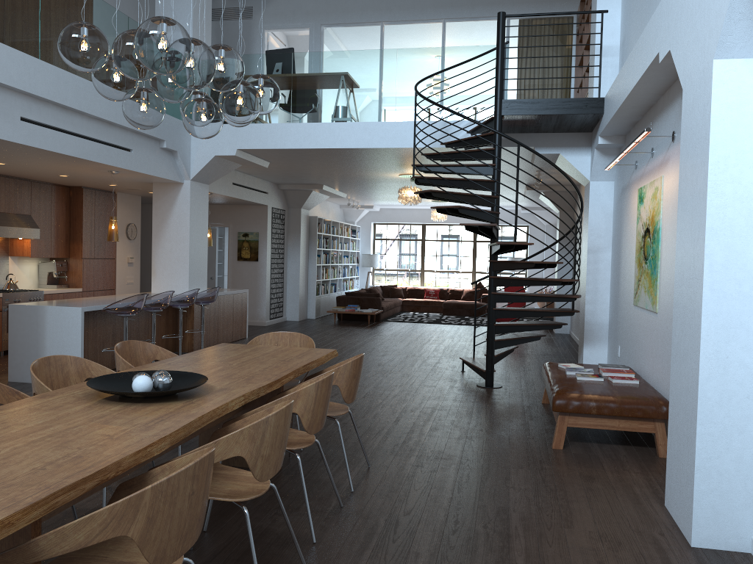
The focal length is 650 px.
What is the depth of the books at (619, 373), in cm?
603.5
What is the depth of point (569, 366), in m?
6.369
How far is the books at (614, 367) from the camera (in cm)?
634.4
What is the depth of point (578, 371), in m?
6.042
